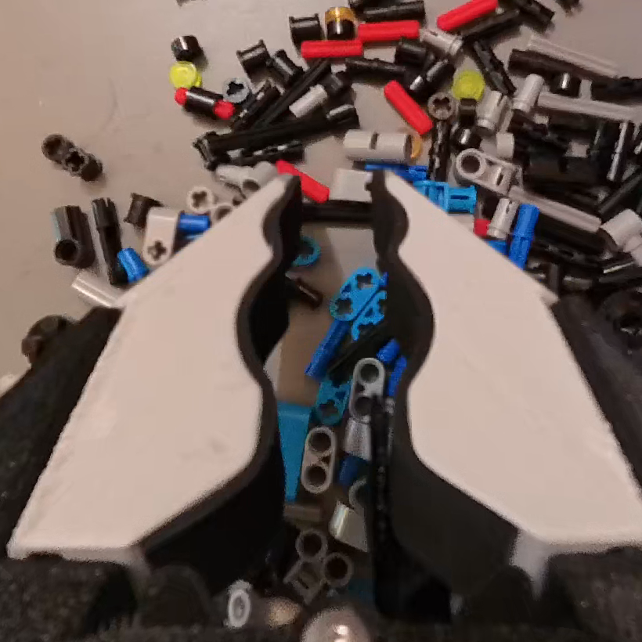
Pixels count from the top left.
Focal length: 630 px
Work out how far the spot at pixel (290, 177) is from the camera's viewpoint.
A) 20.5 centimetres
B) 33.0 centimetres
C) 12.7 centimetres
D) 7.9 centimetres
C)
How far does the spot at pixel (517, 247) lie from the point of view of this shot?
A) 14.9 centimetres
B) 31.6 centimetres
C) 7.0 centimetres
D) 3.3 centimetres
A)
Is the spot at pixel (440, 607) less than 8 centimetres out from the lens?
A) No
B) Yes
A)
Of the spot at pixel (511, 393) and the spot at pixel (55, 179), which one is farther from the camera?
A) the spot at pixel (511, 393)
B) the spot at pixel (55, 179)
B)
